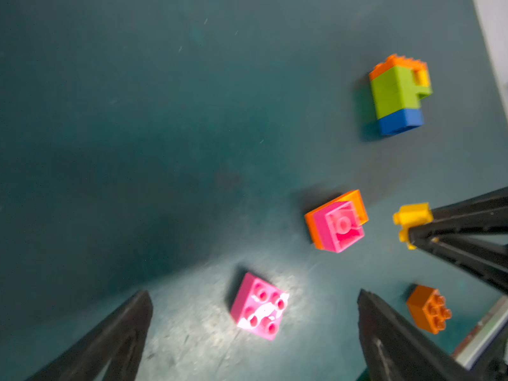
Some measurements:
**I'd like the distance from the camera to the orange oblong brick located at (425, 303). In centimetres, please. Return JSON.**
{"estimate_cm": 22.5}

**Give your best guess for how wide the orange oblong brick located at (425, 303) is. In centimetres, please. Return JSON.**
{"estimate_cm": 4.1}

